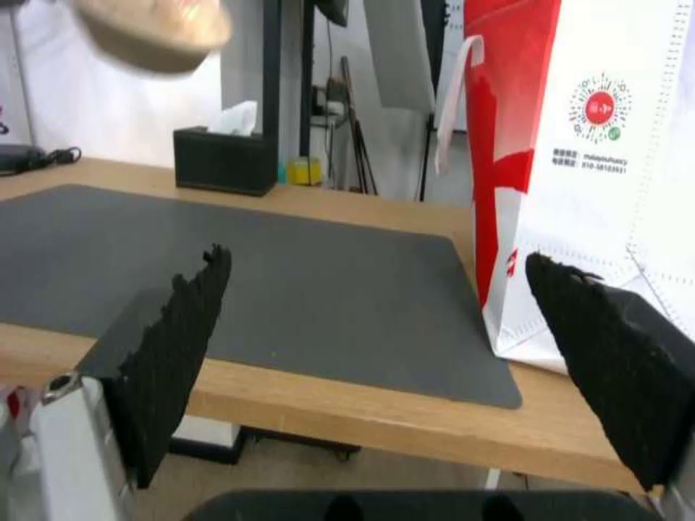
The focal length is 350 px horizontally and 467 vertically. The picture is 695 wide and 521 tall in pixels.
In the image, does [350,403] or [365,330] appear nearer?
[350,403]

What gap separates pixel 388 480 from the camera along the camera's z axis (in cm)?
120.0

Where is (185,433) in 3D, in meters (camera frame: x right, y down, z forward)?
(-0.566, 0.439, 1.189)

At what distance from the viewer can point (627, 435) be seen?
0.086 meters

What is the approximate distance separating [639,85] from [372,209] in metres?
0.524

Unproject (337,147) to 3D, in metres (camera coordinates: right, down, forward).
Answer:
(-0.093, -0.612, 2.492)

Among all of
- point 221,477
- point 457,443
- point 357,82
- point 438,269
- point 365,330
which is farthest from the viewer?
point 357,82

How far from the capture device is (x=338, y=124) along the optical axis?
2.419 meters

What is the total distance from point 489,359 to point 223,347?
27.5cm

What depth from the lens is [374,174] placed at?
3.146m

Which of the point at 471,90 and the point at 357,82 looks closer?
the point at 471,90

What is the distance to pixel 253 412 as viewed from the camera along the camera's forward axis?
0.302 metres

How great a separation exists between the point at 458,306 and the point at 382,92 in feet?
5.938

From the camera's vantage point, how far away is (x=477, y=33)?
38.8cm

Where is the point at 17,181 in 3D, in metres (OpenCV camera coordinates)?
(-0.679, -0.124, 0.699)

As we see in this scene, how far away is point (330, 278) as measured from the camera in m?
0.487

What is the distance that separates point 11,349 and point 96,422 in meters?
0.365

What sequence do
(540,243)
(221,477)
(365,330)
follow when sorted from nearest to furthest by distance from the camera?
1. (540,243)
2. (365,330)
3. (221,477)

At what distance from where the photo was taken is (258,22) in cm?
102.3

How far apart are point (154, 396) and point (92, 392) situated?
0.048 ft

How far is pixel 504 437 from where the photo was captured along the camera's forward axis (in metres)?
0.294

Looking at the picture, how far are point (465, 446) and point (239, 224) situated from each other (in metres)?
0.467

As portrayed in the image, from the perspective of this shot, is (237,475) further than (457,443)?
Yes
